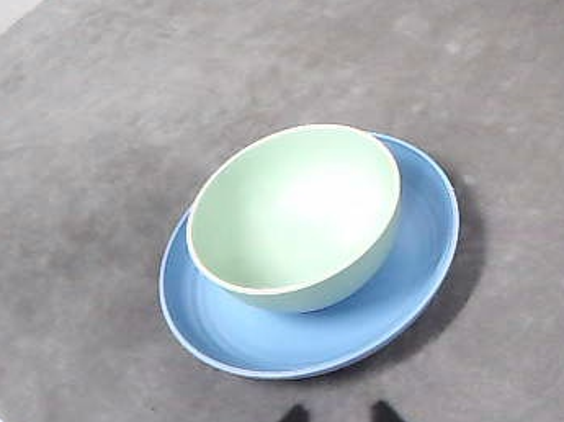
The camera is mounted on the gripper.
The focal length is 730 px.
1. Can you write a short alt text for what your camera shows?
A pale green bowl rests on a blue plate on a mottled grey surface.
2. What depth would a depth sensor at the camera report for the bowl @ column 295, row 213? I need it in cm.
49.6cm
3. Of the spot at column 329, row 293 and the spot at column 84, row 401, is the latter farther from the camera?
yep
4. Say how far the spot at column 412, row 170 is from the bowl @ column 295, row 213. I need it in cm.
8.4cm
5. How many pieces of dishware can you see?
Two pieces
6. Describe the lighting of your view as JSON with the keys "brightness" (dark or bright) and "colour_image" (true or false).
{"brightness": "bright", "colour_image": true}
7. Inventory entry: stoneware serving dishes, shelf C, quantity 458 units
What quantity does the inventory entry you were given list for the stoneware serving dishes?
458 units
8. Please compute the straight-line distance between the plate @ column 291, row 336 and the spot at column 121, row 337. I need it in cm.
12.6cm
